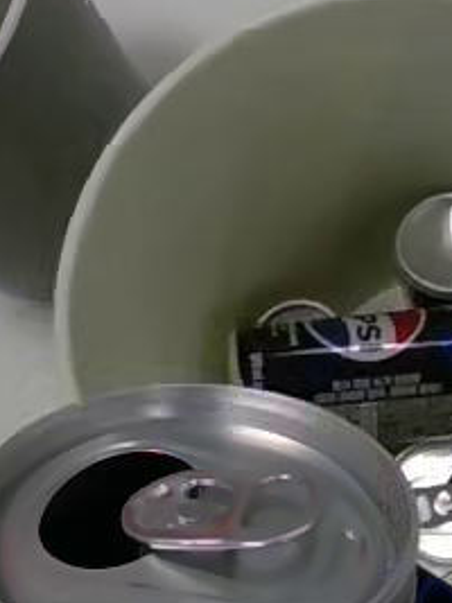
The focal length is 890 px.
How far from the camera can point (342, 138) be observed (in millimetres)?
381

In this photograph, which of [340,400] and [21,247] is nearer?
[340,400]

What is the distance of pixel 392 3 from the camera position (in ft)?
1.041

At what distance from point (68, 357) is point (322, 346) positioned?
10.9 cm

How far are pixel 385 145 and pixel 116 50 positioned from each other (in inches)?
7.12

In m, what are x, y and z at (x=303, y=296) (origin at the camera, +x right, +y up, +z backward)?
(0.038, 0.002, -0.437)

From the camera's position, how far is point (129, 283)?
13.52 inches

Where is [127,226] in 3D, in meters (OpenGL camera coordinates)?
(-0.038, 0.029, -0.341)

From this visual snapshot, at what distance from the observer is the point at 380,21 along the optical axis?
32.6 centimetres

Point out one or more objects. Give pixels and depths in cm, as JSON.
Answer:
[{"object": "green bin", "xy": [333, 109], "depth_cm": 36.7}]

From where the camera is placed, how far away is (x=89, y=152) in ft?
1.515

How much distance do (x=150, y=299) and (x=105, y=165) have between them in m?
0.058

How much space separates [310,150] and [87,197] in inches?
4.22

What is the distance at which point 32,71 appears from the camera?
39.6 centimetres

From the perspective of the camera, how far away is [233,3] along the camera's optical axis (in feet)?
2.032

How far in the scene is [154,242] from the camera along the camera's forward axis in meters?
0.355

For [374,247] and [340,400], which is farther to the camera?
[374,247]

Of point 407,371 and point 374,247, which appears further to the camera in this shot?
point 374,247
